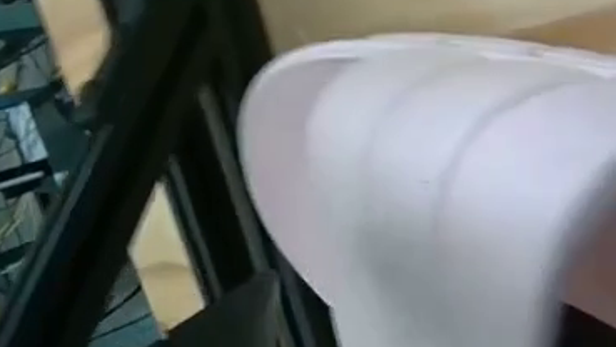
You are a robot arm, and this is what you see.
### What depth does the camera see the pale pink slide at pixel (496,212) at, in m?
0.078 metres

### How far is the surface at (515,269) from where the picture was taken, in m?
0.075 metres

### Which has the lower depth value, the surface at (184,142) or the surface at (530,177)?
the surface at (530,177)

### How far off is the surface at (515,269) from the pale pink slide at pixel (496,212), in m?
0.009 metres

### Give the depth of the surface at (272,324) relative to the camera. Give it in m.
0.092 metres

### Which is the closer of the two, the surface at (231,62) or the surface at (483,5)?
the surface at (483,5)

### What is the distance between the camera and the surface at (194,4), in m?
0.188 metres

